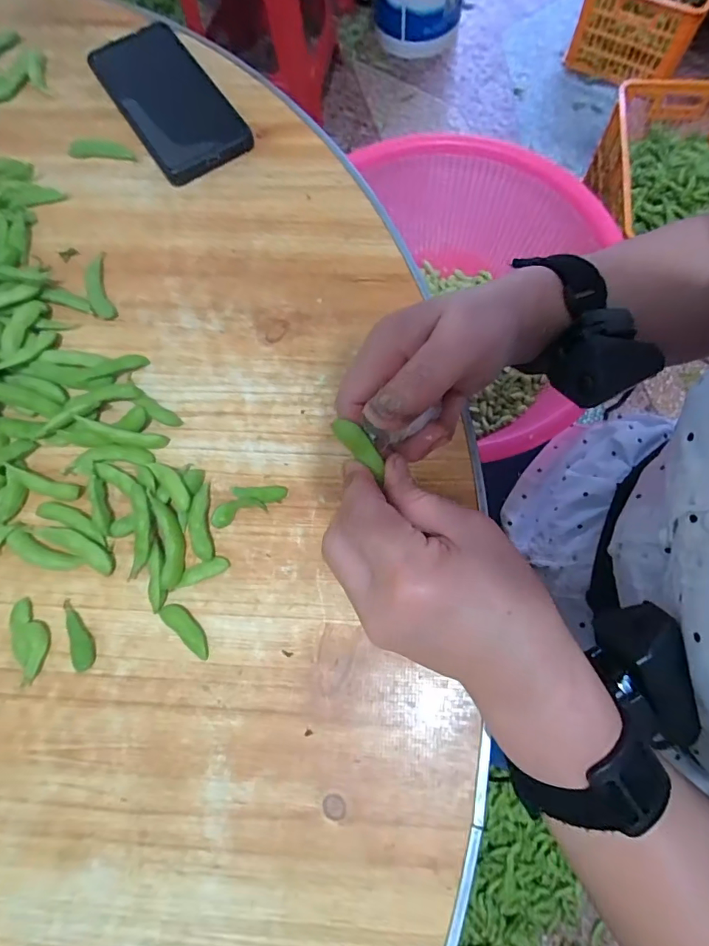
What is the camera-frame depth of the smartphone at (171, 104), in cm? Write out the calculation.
Edges: (125, 36), (218, 168)
Real span across the line of sight ≈ 13.1 cm
Span in the image = sqrt((218 - 125)^2 + (168 - 36)^2) = 161 px
Focal length ≈ 450 px
Depth = focal length * real span / span in the image = 450 * 13.1 / 161 = 36.6 cm
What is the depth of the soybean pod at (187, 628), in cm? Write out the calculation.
Edges: (162, 606), (209, 655)
Real span across the line of sight ≈ 4.1 cm
Span in the image = sqrt((209 - 162)^2 + (655 - 606)^2) = 68 px
Depth = focal length * real span / span in the image = 450 * 4.1 / 68 = 27.1 cm
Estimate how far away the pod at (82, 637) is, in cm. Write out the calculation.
Edges: (68, 601), (79, 672)
Real span across the line of sight ≈ 4.4 cm
Span in the image = sqrt((79 - 68)^2 + (672 - 601)^2) = 72 px
Depth = focal length * real span / span in the image = 450 * 4.4 / 72 = 27.5 cm
